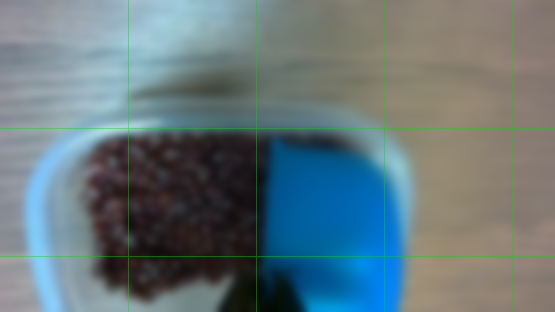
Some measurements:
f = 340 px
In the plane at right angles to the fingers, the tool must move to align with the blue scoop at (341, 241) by 23mm to the right and 3mm up.
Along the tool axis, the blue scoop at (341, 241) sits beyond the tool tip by 19mm.
